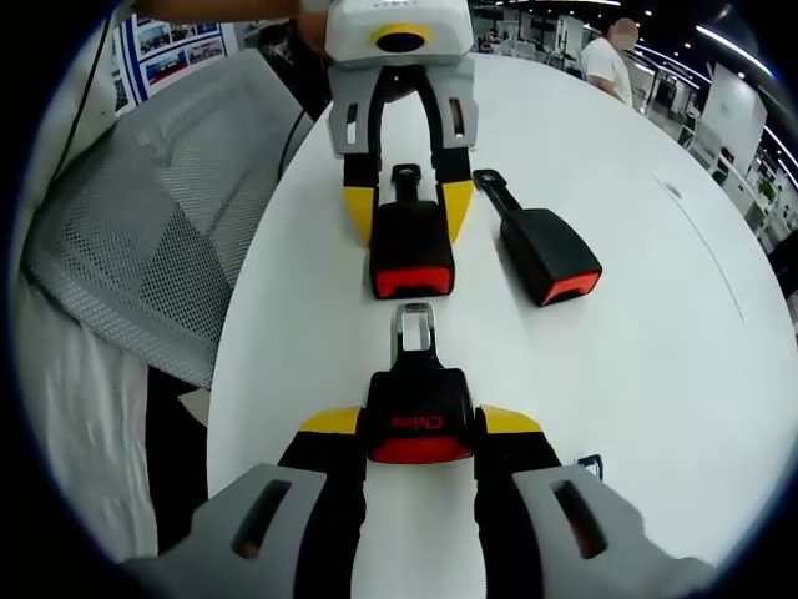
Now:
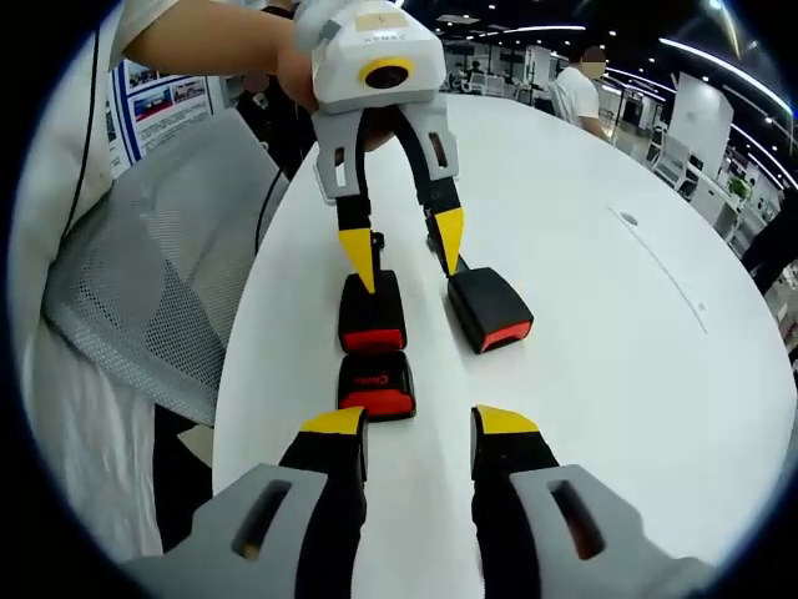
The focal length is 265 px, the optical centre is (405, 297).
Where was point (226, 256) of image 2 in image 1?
[240, 196]
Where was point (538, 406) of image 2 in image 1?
[599, 374]
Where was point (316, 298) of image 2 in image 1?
[343, 236]
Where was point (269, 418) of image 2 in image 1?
[280, 378]
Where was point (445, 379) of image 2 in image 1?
[500, 335]
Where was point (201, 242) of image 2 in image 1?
[212, 181]
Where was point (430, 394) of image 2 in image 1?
[483, 353]
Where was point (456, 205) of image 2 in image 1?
moved
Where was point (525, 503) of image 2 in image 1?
on the gripper
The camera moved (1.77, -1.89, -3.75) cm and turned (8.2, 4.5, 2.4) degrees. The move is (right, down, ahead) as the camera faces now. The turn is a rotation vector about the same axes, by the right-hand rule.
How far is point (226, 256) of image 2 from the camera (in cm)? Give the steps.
In image 1: (240, 196)
Lens distortion: too large to triangulate
Depth by eye ~ 27.6 cm
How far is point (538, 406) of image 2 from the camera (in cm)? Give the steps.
In image 1: (599, 374)
Lens distortion: too large to triangulate
Depth by eye ~ 17.4 cm
